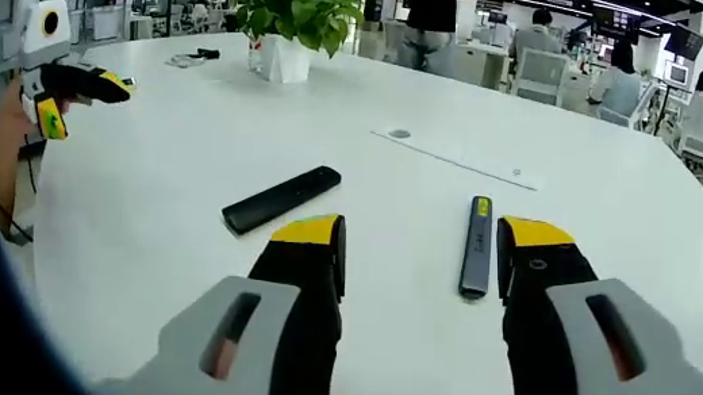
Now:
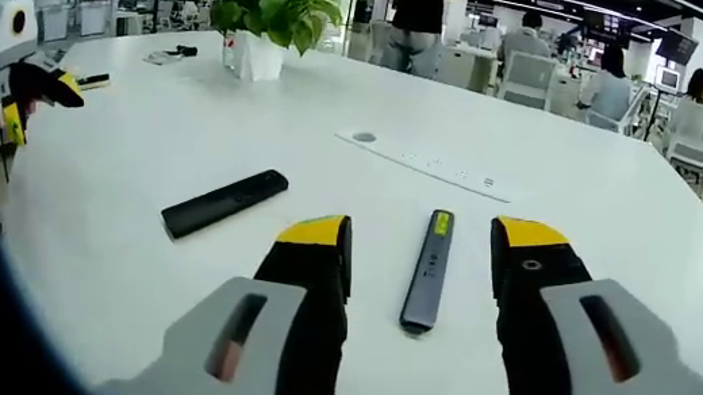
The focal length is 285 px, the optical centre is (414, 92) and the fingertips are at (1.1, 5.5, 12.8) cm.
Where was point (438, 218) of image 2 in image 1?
[479, 203]
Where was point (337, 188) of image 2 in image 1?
[382, 182]
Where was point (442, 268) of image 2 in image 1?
[488, 244]
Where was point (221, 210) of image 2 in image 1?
[280, 205]
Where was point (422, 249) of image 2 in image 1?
[469, 228]
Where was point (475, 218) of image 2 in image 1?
[507, 204]
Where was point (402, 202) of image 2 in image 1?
[440, 191]
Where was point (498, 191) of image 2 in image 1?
[526, 180]
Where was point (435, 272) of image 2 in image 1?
[483, 248]
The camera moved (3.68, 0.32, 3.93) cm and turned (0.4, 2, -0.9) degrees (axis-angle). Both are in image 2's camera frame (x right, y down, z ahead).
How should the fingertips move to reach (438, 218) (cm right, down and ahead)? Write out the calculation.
In image 1: (479, 203)
Lens distortion: too large to triangulate
Depth by eye ≈ 26.7 cm
Right of the camera ≈ 2.5 cm
Down from the camera ≈ 12.7 cm
From the fingertips = (right, down, depth) - fingertips = (2.5, 12.7, 26.7) - (1.1, 5.5, 12.8) = (1.4, 7.2, 13.9) cm
Would closing now pinch that exact spot? no
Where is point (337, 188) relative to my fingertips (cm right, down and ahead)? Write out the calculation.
In image 1: (382, 182)
Lens distortion: too large to triangulate
Depth by eye ≈ 30.9 cm
Right of the camera ≈ -8.9 cm
Down from the camera ≈ 11.2 cm
From the fingertips = (right, down, depth) - fingertips = (-8.9, 11.2, 30.9) - (1.1, 5.5, 12.8) = (-10.0, 5.7, 18.1) cm
Would closing now pinch that exact spot? no
